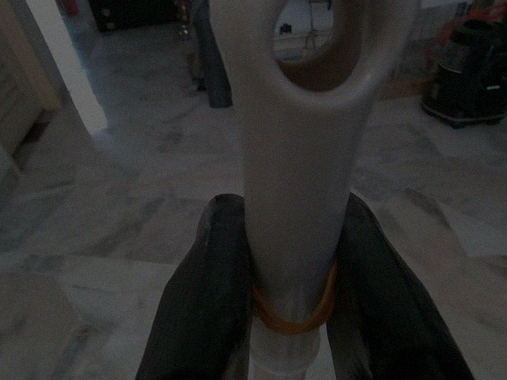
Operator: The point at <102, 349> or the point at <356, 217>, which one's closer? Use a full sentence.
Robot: Measured from the camera, the closer of the point at <356, 217> and the point at <102, 349> is the point at <356, 217>.
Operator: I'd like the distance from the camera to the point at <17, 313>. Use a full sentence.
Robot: The point at <17, 313> lies at roughly 96.4 cm from the camera.
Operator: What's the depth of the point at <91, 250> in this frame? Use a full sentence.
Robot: From the lens, the point at <91, 250> is about 111.7 cm away.
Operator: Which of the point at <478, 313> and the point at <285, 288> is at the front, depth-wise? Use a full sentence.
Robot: In this photo, of the point at <478, 313> and the point at <285, 288>, the one closer to the camera is the point at <285, 288>.
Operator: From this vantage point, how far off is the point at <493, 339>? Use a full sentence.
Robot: From the viewpoint of this photo, the point at <493, 339> is 81.4 cm away.
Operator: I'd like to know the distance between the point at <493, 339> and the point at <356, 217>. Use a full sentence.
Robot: The Euclidean distance from the point at <493, 339> to the point at <356, 217> measures 99.8 cm.
